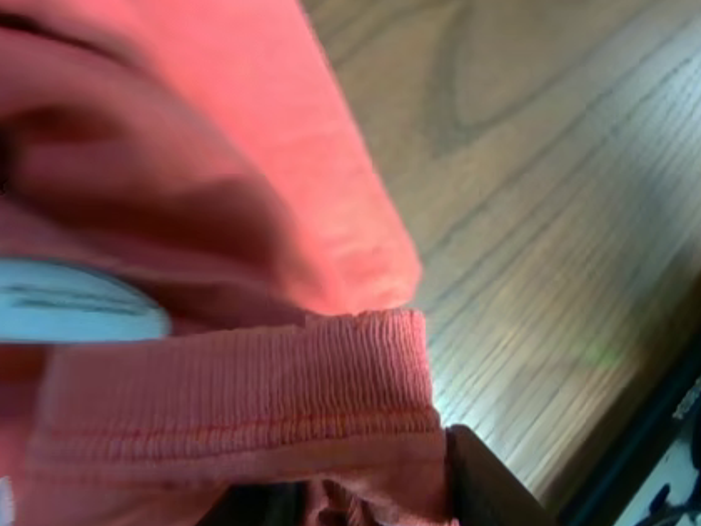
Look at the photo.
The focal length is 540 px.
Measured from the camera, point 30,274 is 4.4 inches away.
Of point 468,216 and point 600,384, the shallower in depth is point 468,216.
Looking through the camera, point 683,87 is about 10.2 inches away.
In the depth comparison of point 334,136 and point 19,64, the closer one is point 19,64.
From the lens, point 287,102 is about 6.2 inches away.
